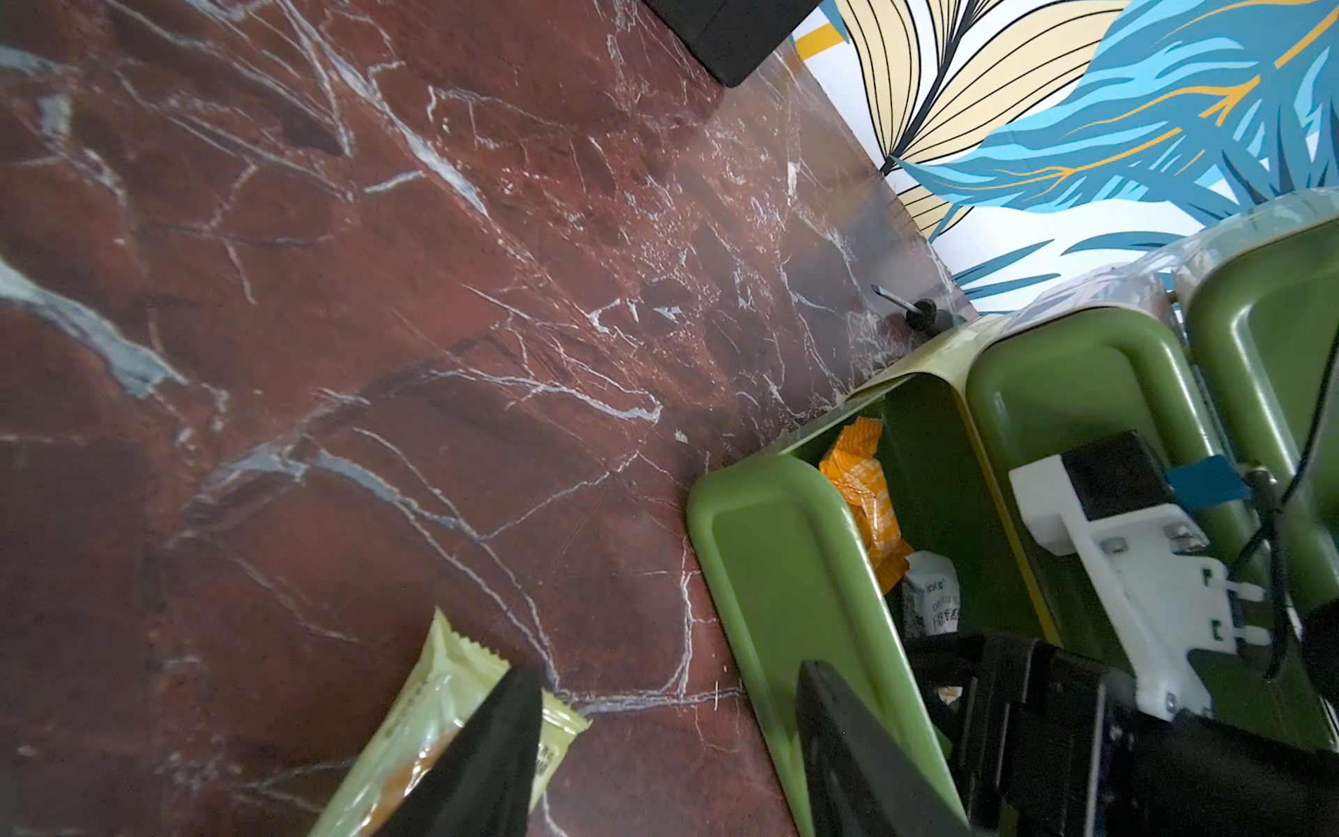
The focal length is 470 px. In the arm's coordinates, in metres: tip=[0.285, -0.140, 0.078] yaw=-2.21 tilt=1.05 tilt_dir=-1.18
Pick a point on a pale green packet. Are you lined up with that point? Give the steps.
Pale green packet: pixel (457, 672)
Spot straight below the gripper: (518, 659)
Gap right in the image ~ -0.024 m
Gap up in the image ~ 0.000 m
Image right, in the arm's axes = (cos(yaw), sin(yaw)) = (cos(-2.21), sin(-2.21)) = (-0.597, -0.803)
Image up, in the arm's axes = (-sin(yaw), cos(yaw)) = (0.803, -0.597)
Move = gap right * image right + gap up * image up = -0.024 * (-0.597, -0.803) + 0.000 * (0.803, -0.597) = (0.014, 0.019) m
New position = tip + move = (0.285, -0.140) + (0.014, 0.019) = (0.299, -0.121) m
Length of the move = sqrt(0.014**2 + 0.019**2) = 0.024 m
Lined up (within 0.02 m)? 0.024 >= 0.02, so no
